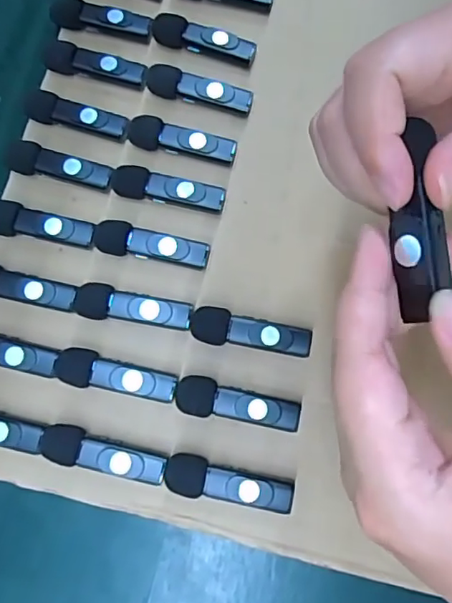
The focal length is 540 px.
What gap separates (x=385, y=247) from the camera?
0.17 metres

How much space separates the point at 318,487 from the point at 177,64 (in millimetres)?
263

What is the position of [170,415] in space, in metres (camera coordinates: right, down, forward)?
(-0.030, 0.059, 0.309)

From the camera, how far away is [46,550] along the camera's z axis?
308mm

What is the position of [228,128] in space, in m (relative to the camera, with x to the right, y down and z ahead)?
(0.002, -0.109, 0.322)

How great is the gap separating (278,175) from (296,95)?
53 millimetres

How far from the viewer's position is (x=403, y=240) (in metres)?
0.17

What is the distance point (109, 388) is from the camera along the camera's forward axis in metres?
0.30

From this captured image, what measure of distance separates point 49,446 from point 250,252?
14.7cm

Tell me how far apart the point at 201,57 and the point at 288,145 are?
0.08 m

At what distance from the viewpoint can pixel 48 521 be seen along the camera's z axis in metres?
0.31

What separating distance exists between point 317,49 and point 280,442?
0.779 feet

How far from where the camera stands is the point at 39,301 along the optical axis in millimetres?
305

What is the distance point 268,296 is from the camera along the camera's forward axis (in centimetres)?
30.9

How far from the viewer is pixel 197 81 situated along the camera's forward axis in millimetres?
311

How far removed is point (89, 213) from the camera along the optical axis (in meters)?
0.33

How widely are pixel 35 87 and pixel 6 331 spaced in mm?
149

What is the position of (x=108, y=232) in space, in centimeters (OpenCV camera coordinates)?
(-6.7, -4.2, 30.8)
